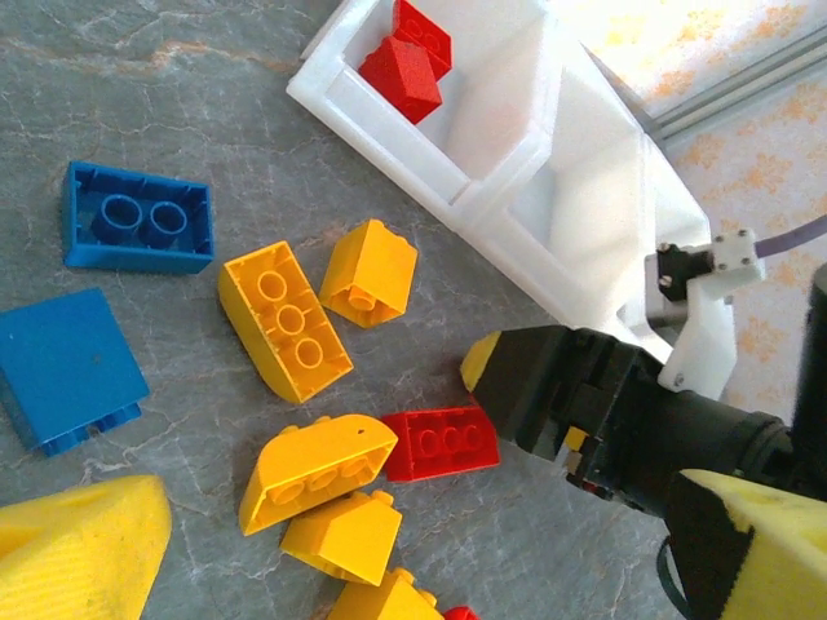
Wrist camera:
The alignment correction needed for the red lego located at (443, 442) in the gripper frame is 0.015 meters to the right and 0.097 meters down.
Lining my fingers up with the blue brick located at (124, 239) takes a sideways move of 0.106 meters to the left.
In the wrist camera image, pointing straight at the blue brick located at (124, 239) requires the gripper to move up.
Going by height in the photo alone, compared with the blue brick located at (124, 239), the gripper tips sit lower.
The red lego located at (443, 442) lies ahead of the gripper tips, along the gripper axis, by 0.130 meters.
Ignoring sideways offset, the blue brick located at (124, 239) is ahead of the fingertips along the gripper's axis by 0.107 meters.
